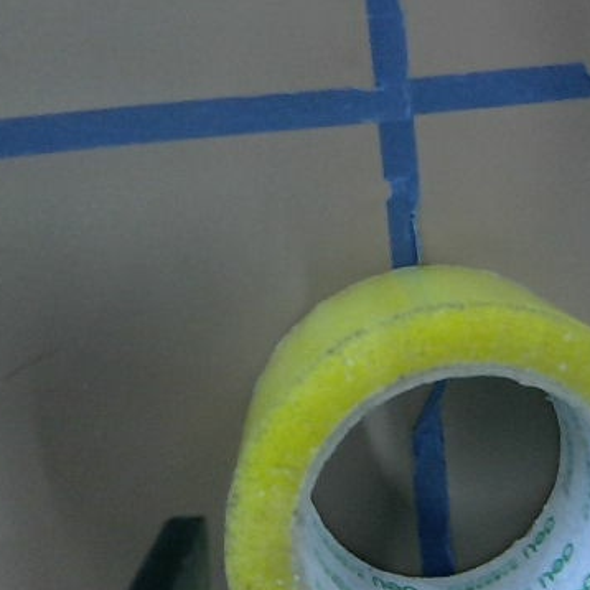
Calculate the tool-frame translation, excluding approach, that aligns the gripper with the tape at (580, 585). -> right 4.1 centimeters / down 3.0 centimeters
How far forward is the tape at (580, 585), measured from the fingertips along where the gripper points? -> 3.5 centimeters
